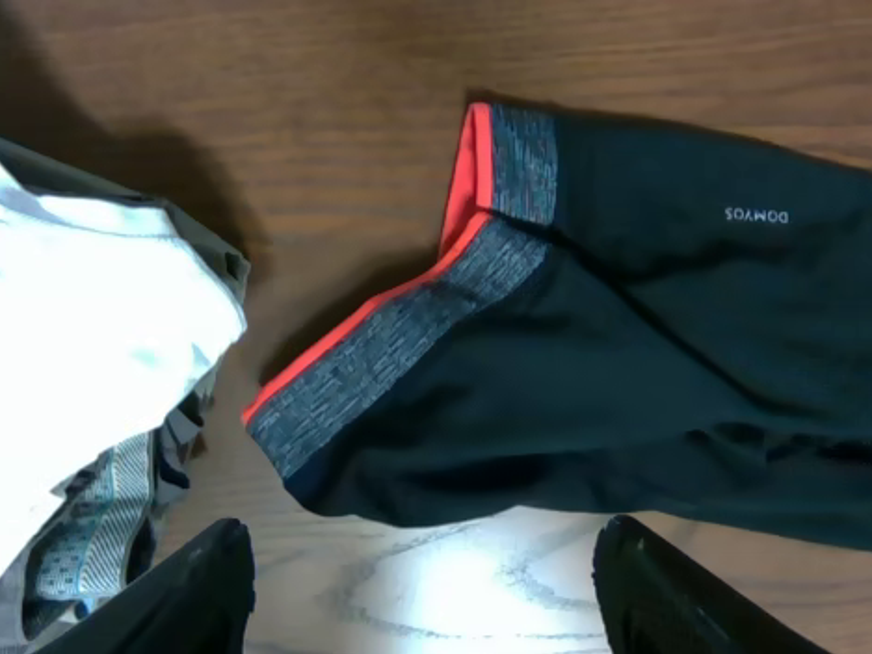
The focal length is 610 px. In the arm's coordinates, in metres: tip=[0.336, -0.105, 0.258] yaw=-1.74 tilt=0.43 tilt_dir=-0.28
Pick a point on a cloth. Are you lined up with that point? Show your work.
Cloth: pixel (701, 333)
Going straight down, the gripper lands at: (401, 389)
Gap right in the picture ≈ 0.171 m
Gap up in the picture ≈ 0.030 m
Picture right, in the arm's axes = (cos(yaw), sin(yaw)) = (cos(-1.74), sin(-1.74)) = (-0.168, -0.986)
Picture up, in the arm's axes = (-sin(yaw), cos(yaw)) = (0.986, -0.168)
Move = gap right × picture right + gap up × picture up = 0.171 × (-0.168, -0.986) + 0.030 × (0.986, -0.168) = (0.001, -0.174) m
Goal = tip + move = (0.336, -0.105) + (0.001, -0.174) = (0.337, -0.279) m
Length of the move = √(0.001² + (-0.174)²) = 0.174 m
Lined up (within 0.02 m)? 0.174 ≥ 0.02, so no
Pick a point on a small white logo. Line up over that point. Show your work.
Small white logo: pixel (739, 214)
Going straight down, the gripper lands at: (401, 389)
Gap right in the picture ≈ 0.204 m
Gap up in the picture ≈ 0.103 m
Picture right, in the arm's axes = (cos(yaw), sin(yaw)) = (cos(-1.74), sin(-1.74)) = (-0.168, -0.986)
Picture up, in the arm's axes = (-sin(yaw), cos(yaw)) = (0.986, -0.168)
Move = gap right × picture right + gap up × picture up = 0.204 × (-0.168, -0.986) + 0.103 × (0.986, -0.168) = (0.067, -0.218) m
Goal = tip + move = (0.336, -0.105) + (0.067, -0.218) = (0.403, -0.323) m
Length of the move = √(0.067² + (-0.218)²) = 0.228 m
Already lined up (within 0.02 m)? 0.228 ≥ 0.02, so no
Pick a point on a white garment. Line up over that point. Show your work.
White garment: pixel (36, 318)
Going straight down, the gripper lands at: (401, 389)
Gap right in the picture ≈ -0.152 m
Gap up in the picture ≈ 0.034 m
Picture right, in the arm's axes = (cos(yaw), sin(yaw)) = (cos(-1.74), sin(-1.74)) = (-0.168, -0.986)
Picture up, in the arm's axes = (-sin(yaw), cos(yaw)) = (0.986, -0.168)
Move = gap right × picture right + gap up × picture up = -0.152 × (-0.168, -0.986) + 0.034 × (0.986, -0.168) = (0.059, 0.144) m
Goal = tip + move = (0.336, -0.105) + (0.059, 0.144) = (0.395, 0.039) m
Length of the move = √(0.059² + 0.144²) = 0.156 m
Already lined up (within 0.02 m)? 0.156 ≥ 0.02, so no
